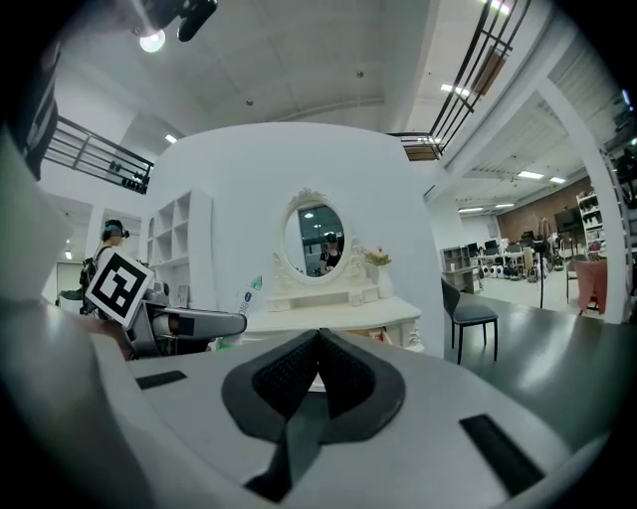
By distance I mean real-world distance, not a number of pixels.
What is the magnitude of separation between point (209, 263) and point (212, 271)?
0.079 m

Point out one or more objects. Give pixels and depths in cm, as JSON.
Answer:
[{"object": "dressing table", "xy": [337, 314], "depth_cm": 71.1}]

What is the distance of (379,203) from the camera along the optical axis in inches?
39.31

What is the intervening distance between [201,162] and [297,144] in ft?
4.122

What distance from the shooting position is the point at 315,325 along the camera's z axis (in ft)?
1.992

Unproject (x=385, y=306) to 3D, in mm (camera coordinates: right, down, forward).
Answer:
(329, 253, 687)

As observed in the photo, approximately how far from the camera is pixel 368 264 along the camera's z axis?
3.141 feet

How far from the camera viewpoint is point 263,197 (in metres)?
1.159

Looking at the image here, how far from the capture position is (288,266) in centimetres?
105.4

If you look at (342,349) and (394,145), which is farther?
(394,145)

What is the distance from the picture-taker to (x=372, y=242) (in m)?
0.983

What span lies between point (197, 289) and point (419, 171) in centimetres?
372.4

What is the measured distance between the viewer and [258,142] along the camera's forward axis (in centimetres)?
124.8

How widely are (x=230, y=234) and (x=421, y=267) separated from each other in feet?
5.051

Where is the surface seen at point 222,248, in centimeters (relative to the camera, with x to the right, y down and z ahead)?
(-87.1, -7.0, 121.9)

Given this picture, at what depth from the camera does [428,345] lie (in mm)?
859

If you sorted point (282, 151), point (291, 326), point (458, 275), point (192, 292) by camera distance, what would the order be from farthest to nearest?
point (458, 275) → point (282, 151) → point (192, 292) → point (291, 326)

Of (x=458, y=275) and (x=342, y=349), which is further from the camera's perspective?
(x=458, y=275)
